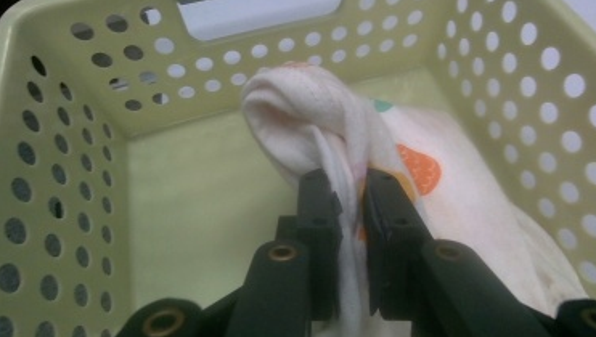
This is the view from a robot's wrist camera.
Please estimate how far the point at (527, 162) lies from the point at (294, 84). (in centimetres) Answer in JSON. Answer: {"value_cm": 12.4}
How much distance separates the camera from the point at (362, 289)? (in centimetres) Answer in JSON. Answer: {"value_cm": 8.2}
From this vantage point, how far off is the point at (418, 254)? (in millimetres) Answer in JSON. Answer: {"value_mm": 70}
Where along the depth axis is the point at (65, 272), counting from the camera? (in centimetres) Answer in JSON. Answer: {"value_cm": 12.6}
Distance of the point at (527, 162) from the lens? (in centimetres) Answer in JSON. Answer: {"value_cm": 15.6}
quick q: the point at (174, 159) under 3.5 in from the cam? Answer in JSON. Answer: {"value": false}
